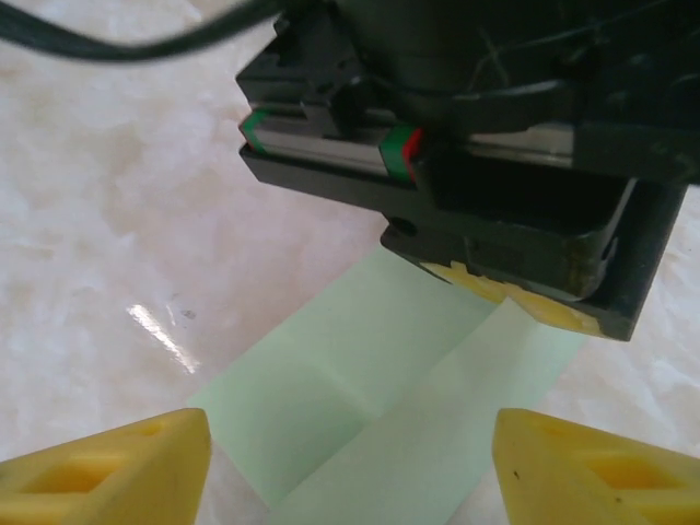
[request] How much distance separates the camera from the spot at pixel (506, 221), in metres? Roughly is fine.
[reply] The distance between the lens and the spot at pixel (506, 221) is 0.06 m.
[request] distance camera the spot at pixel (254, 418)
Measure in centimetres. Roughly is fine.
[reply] The spot at pixel (254, 418) is at a depth of 16 cm.
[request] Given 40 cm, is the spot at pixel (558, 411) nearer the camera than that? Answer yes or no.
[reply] Yes.
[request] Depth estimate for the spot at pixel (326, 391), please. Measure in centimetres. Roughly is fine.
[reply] The estimated depth of the spot at pixel (326, 391) from the camera is 17 cm.
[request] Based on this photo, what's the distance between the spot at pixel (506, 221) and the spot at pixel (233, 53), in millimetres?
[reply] The real-world distance between the spot at pixel (506, 221) and the spot at pixel (233, 53) is approximately 230 mm.
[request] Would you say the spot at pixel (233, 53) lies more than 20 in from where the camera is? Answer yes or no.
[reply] No.
